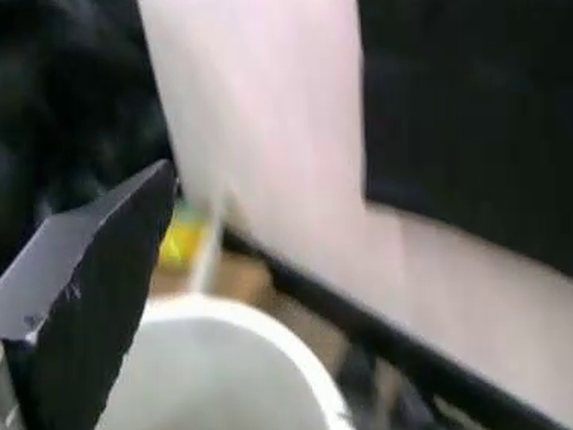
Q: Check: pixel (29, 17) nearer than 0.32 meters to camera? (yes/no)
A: no
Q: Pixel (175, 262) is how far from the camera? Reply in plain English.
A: The z-distance from the camera to pixel (175, 262) is 0.739 meters.
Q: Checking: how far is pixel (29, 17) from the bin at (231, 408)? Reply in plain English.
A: A straight line from pixel (29, 17) to the bin at (231, 408) would be 0.572 meters long.
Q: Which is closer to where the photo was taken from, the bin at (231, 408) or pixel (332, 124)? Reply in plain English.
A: Looking at the bin at (231, 408) and pixel (332, 124), the camera sits closer to the bin at (231, 408).
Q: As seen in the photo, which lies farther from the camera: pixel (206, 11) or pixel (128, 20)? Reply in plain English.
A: From the camera's viewpoint, the farther of pixel (206, 11) and pixel (128, 20) is pixel (128, 20).
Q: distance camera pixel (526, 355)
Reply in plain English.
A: The distance from the camera to pixel (526, 355) comes out to 0.468 meters.
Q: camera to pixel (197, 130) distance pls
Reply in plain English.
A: From where the picture was taken, pixel (197, 130) is about 0.769 meters away.
